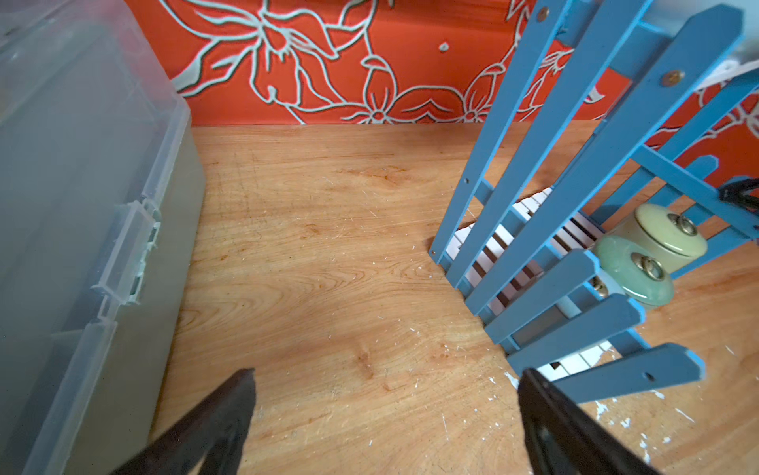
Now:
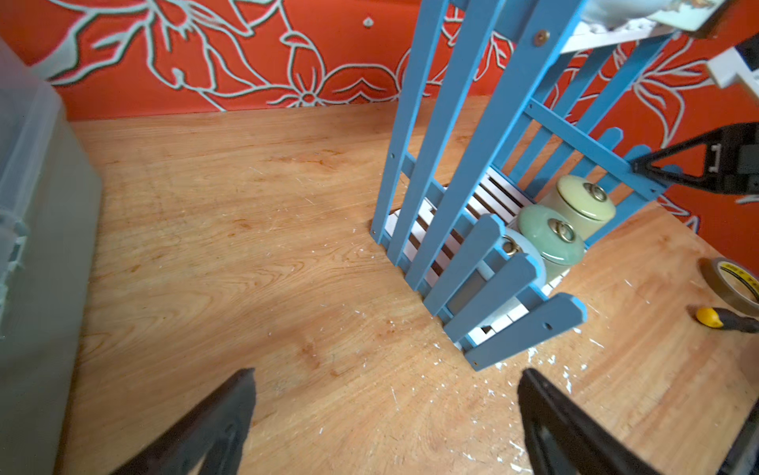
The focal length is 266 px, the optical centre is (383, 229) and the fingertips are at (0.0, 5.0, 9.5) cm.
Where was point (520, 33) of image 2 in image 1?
[644, 72]
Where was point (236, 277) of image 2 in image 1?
[304, 277]
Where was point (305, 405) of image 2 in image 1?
[357, 413]
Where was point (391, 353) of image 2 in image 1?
[444, 378]
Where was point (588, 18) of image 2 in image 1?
[729, 56]
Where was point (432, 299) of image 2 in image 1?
[496, 328]
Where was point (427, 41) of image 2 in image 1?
[524, 72]
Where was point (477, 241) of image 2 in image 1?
[563, 276]
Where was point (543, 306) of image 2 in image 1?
[643, 354]
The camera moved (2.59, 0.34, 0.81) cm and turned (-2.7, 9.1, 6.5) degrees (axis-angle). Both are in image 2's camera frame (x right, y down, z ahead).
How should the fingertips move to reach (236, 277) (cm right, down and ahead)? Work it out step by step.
In image 1: (304, 277)
Lens distortion: small
With the camera's turn undone = (304, 277) rotated by (2.7, -9.1, -6.5) degrees = (262, 278)
Disparity in x = 262 - 236 = 26 px
Pixels from centre = 262 - 383 = -121 px
Depth = (focal length × move right - pixels from centre × move ahead) / disparity = (266 × 2.59 - (-121) × 0.81) / 26 = (688.94 - (-98.01)) / 26 = 786.95 / 26 = 30.3 cm
Right of the camera ≈ -16.9 cm
Down from the camera ≈ 5.1 cm
From the fingertips = (right, down, depth) - fingertips = (-16.9, 5.1, 30.3) - (0.0, 5.0, 9.5) = (-16.9, 0.1, 20.8) cm
Would closing now pinch that exact spot? no
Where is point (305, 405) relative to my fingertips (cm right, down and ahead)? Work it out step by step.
In image 1: (357, 413)
Lens distortion: small
With the camera's turn undone = (357, 413) rotated by (2.7, -9.1, -6.5) degrees = (335, 403)
Disparity in x = 335 - 305 = 30 px
Pixels from centre = 335 - 383 = -48 px
Depth = (focal length × move right - pixels from centre × move ahead) / disparity = (266 × 2.59 - (-48) × 0.81) / 30 = (688.94 - (-38.88)) / 30 = 727.82 / 30 = 24.3 cm
Right of the camera ≈ -7.2 cm
Down from the camera ≈ 15.0 cm
From the fingertips = (right, down, depth) - fingertips = (-7.2, 15.0, 24.3) - (0.0, 5.0, 9.5) = (-7.2, 10.0, 14.8) cm
Would closing now pinch that exact spot? no
